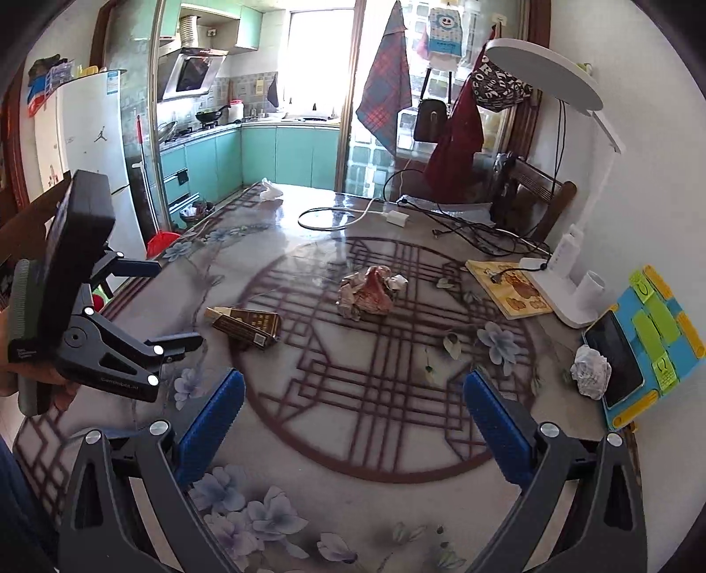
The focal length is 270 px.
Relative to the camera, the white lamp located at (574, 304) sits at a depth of 16.0in.
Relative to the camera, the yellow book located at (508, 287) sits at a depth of 17.4in.
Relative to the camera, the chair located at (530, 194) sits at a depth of 28.6in.
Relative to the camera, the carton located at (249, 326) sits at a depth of 11.1in.
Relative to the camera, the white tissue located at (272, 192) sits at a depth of 24.1in.
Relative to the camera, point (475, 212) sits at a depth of 31.5in.
